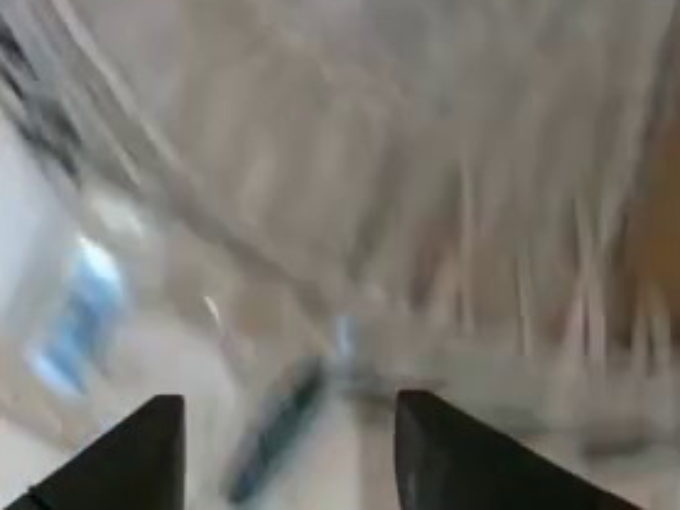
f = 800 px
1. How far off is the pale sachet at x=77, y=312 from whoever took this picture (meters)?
0.188
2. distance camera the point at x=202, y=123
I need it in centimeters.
18.9
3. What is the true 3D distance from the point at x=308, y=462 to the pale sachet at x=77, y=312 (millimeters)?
68
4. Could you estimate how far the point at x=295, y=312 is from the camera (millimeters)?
191
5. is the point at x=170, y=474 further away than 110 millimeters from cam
No
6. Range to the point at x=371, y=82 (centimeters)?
19.4
